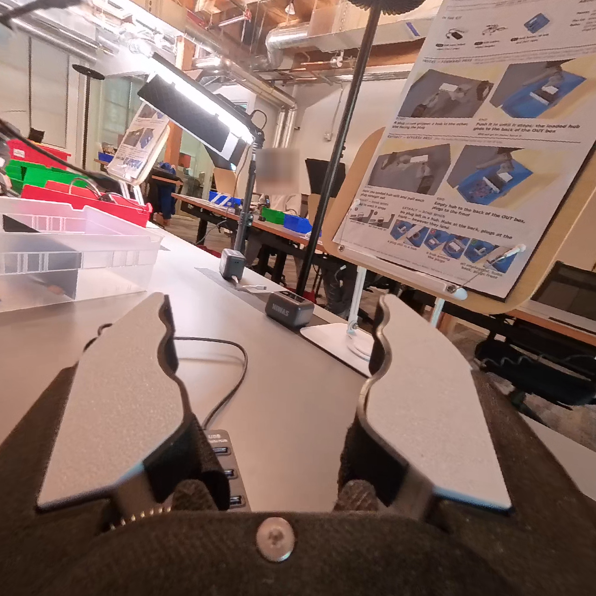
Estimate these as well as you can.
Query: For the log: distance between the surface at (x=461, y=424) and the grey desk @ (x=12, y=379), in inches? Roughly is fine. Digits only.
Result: 14
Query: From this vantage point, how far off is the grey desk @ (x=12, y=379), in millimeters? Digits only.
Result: 276
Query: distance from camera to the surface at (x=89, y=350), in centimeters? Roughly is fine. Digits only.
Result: 9
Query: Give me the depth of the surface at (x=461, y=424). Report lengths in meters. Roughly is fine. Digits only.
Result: 0.07
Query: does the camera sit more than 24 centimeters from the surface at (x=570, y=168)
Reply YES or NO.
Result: YES.
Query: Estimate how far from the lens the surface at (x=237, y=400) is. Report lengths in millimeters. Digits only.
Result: 348
